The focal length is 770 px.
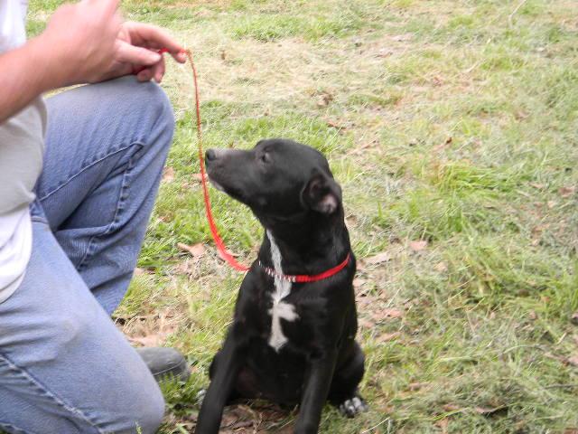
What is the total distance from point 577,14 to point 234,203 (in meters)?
4.97

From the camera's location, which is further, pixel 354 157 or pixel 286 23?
pixel 286 23

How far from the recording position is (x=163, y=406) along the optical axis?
2.50m

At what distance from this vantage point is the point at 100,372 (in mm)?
2277

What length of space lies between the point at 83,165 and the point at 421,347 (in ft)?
5.20

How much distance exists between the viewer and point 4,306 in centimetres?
212

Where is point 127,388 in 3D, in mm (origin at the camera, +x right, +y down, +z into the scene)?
(-489, 519, 2342)

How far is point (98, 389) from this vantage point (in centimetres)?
229

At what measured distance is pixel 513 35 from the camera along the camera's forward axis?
702cm

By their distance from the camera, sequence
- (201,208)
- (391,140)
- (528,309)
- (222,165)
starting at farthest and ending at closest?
(391,140) → (201,208) → (528,309) → (222,165)

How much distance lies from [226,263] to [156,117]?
1.20 metres

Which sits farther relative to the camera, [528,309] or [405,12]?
[405,12]

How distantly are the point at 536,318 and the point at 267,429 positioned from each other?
130 centimetres

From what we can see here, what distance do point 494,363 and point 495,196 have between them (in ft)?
4.84

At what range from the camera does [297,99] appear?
575 cm

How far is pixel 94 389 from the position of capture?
2.28 m

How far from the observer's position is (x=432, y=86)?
6.04m

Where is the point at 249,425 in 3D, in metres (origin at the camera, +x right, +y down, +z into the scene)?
(-0.15, 0.78, 2.88)

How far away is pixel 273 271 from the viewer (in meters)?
2.67

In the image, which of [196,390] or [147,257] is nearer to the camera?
[196,390]

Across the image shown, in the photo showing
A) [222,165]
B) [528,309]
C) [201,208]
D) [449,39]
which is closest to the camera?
[222,165]

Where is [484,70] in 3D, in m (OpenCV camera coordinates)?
(1.58, -1.18, 6.23)

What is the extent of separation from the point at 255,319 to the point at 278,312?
10 centimetres
